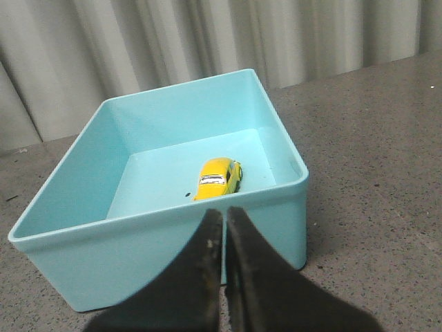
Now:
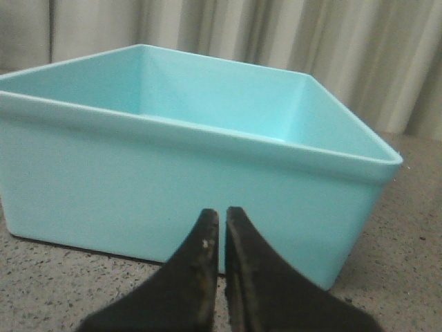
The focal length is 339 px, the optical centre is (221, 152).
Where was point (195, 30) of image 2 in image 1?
[145, 55]
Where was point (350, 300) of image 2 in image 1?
[321, 266]
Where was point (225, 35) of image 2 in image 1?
[173, 50]
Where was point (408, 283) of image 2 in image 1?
[364, 233]
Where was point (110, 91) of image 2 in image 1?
[99, 161]
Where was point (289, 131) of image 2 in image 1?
[255, 121]
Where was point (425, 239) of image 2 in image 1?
[378, 185]
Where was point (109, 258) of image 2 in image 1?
hidden
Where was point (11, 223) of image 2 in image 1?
[75, 306]
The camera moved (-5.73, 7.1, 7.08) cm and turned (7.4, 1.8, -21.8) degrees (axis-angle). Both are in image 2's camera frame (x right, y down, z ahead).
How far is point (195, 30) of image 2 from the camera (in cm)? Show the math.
Match in image 1: (145, 55)
Lens distortion: small
Without the rotation = (145, 55) rotated by (-7.4, -1.8, 21.8) degrees = (169, 77)
Shift in y = 77 - 30 = 47 px
Pixels from centre = 77 - 152 = -75 px
Depth = (focal length * move down - pixels from centre * move ahead) / shift = (339 * 7.1 - (-75) * 7.08) / 47 = (2406.9 - (-531)) / 47 = 2937.9 / 47 = 62.5 cm
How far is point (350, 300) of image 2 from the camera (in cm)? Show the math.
Match in image 1: (321, 266)
Lens distortion: small
Without the rotation = (321, 266) rotated by (-7.4, -1.8, 21.8) degrees = (255, 345)
Shift in x = 255 - 350 = -95 px
Pixels from centre = 255 - 221 = 34 px
Depth = (focal length * move right - pixels from centre * move ahead) / shift = (339 * (-5.73) - 34 * 7.08) / (-95) = (-1942.47 - 240.72) / (-95) = -2183.19 / (-95) = 23.0 cm
